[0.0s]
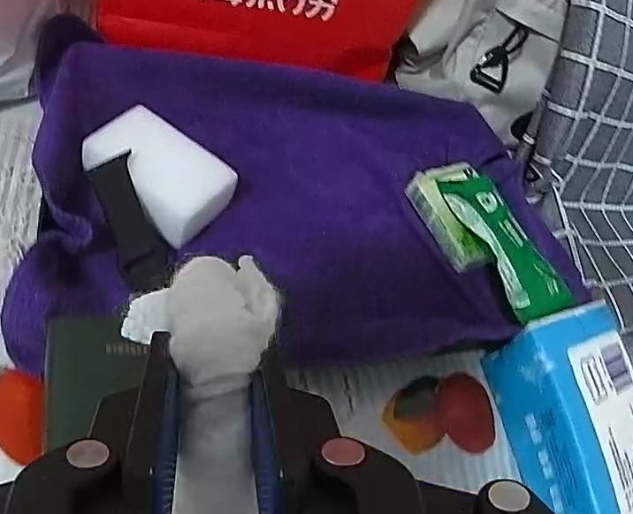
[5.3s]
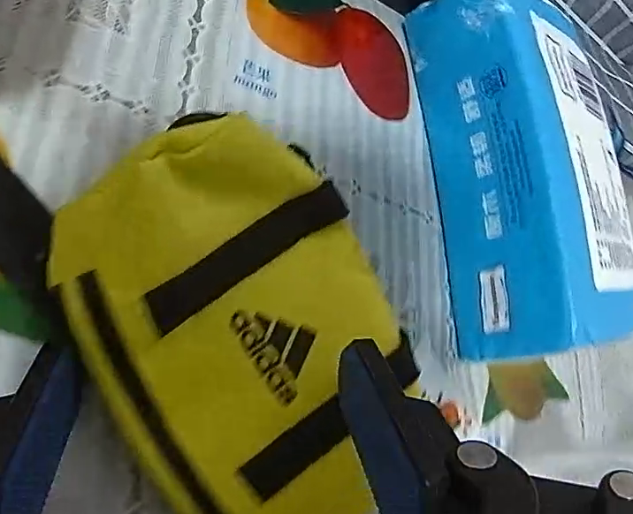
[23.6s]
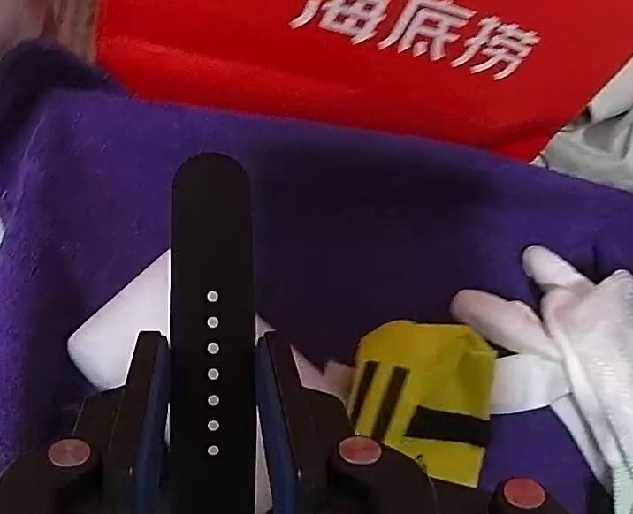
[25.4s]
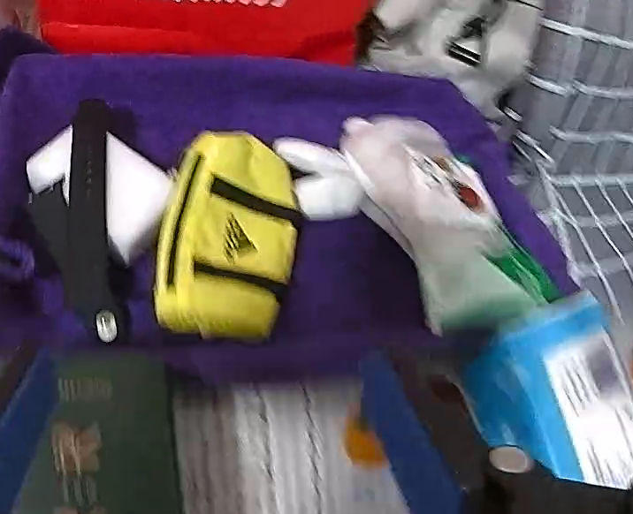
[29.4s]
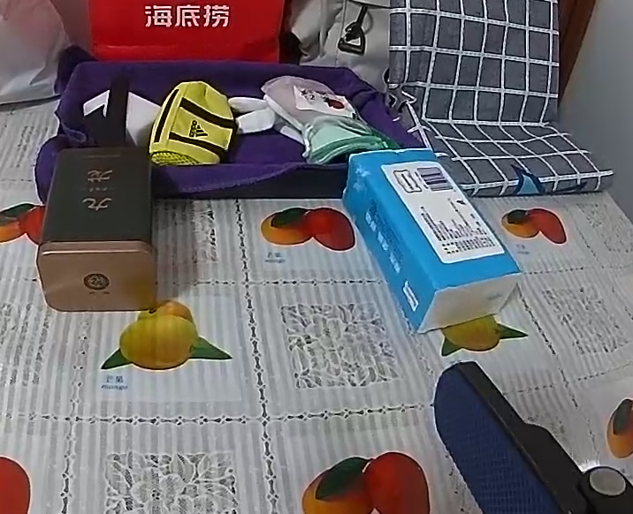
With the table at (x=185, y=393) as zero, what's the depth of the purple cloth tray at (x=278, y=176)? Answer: Estimated 12.0 cm.
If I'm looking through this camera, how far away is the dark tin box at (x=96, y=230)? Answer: About 34.6 cm from the camera.
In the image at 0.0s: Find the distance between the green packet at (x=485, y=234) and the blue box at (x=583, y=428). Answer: They're about 14.3 cm apart.
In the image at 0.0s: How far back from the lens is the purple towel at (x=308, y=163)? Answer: About 37.7 cm from the camera.
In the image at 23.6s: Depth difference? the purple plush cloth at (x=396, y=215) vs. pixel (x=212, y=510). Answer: by 13.8 cm
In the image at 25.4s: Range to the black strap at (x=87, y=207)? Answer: The depth is 26.8 cm.
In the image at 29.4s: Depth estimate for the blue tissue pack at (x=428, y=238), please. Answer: Roughly 41.0 cm from the viewpoint.
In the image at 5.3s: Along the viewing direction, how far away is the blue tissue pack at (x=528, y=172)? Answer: 18.4 cm from the camera.
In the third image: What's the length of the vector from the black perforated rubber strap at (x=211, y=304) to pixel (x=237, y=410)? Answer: Best guess: 2.6 cm.
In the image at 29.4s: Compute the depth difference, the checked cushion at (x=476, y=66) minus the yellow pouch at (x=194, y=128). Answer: Around 11.7 cm deeper.
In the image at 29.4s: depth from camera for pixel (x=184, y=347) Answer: 37.1 cm from the camera.
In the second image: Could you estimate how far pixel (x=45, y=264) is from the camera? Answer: Estimated at 12.0 cm.
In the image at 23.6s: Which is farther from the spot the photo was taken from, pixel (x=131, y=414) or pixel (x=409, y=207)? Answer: Pixel (x=409, y=207) sits farther back.
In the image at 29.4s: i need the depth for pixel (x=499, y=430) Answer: Estimated at 9.2 cm.
